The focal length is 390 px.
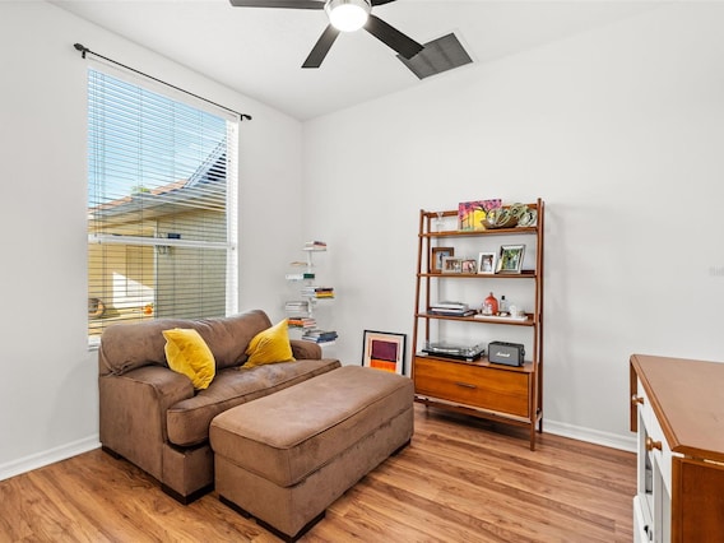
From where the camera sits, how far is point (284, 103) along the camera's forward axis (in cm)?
388

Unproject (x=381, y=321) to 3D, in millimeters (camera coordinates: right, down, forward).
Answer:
(186, 492, 3776)

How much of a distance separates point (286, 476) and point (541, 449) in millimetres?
1846

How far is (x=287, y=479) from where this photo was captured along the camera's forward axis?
166cm

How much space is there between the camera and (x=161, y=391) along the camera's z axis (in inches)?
79.3

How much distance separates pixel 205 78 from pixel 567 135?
298 cm

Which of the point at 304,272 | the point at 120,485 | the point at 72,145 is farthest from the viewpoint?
the point at 304,272

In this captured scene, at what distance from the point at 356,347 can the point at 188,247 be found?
1.86 meters

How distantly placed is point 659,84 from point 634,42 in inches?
13.5

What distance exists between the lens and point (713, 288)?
2.43 metres

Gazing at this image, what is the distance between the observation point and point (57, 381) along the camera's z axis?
240cm

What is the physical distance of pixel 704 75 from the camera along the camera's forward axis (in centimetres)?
247

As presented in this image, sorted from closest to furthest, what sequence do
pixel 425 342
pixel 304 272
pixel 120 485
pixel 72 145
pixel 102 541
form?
pixel 102 541 → pixel 120 485 → pixel 72 145 → pixel 425 342 → pixel 304 272

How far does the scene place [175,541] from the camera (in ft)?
5.50

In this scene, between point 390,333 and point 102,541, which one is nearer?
point 102,541

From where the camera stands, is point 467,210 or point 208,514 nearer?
point 208,514

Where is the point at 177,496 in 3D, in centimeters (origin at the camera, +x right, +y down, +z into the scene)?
(-96, 116, 196)

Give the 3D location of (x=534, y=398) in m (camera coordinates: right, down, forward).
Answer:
(1.14, 0.84, 2.62)

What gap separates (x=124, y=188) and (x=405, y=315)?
2.55m

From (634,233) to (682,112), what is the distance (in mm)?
785

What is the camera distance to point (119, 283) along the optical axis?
2772 mm

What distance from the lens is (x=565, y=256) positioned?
2880mm

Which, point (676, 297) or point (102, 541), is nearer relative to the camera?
point (102, 541)
